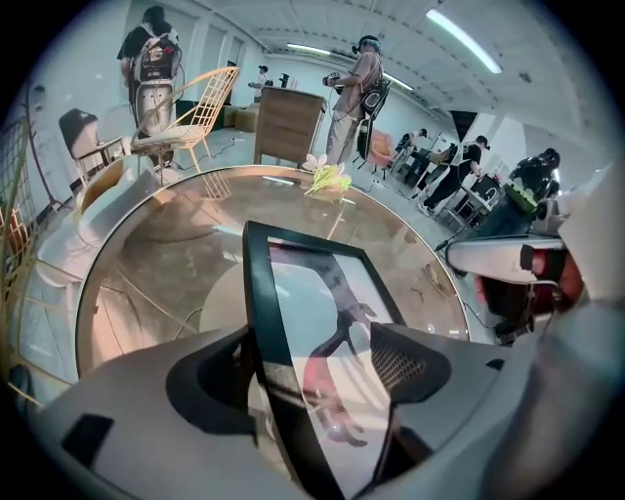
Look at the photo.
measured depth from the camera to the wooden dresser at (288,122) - 0.896 m
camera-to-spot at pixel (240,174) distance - 0.295 m
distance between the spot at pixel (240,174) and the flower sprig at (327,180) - 0.200 m
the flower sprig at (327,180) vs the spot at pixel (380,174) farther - The spot at pixel (380,174)
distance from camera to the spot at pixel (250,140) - 2.027 m
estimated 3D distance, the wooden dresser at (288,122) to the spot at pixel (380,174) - 2.543 m
